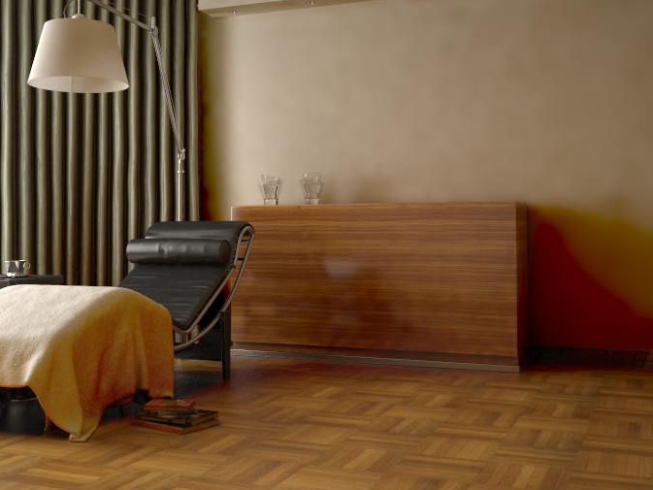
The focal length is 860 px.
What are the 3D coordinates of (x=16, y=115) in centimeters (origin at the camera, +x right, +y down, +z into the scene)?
(-187, -77, 504)

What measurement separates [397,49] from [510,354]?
6.39ft

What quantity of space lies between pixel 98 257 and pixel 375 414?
8.15 ft

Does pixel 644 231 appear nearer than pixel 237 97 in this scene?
Yes

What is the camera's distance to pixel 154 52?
5353 millimetres

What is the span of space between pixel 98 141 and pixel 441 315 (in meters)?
2.36

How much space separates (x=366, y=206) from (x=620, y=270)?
1.43 m

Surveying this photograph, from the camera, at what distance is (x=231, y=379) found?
430cm

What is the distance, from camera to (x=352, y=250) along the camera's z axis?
15.9ft

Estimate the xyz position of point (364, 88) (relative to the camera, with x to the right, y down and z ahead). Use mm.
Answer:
(233, -967, 5282)

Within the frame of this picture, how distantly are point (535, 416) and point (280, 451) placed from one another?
1144 millimetres

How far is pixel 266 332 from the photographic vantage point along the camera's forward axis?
5.06 m

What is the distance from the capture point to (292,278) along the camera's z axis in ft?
16.4

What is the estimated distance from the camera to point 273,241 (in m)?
5.03

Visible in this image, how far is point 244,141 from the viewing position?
5.58 m

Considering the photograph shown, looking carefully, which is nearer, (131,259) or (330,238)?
(131,259)

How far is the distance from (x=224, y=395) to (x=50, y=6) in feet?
8.95

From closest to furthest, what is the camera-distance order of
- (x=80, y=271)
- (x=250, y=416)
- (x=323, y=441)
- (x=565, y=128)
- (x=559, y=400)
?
(x=323, y=441)
(x=250, y=416)
(x=559, y=400)
(x=565, y=128)
(x=80, y=271)

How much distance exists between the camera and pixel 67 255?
517cm

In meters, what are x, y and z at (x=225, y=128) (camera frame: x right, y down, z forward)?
(-0.67, -0.77, 5.63)

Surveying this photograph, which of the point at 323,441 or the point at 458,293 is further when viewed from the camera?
the point at 458,293

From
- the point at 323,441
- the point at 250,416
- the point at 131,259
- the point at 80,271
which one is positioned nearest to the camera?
the point at 323,441

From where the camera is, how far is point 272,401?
3.77 m
